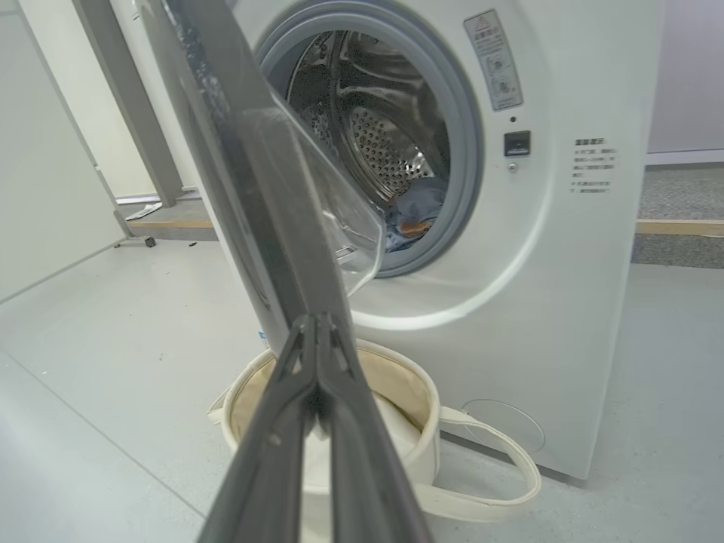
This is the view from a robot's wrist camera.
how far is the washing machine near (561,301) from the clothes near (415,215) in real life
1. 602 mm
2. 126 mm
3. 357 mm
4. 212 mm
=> 4
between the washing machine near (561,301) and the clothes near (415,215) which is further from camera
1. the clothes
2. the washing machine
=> 1
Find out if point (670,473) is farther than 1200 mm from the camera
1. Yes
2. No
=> 2
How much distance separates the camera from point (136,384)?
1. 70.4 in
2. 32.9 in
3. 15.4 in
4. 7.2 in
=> 2
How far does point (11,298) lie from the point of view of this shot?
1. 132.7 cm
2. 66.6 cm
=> 1
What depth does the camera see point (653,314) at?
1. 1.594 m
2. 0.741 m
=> 2
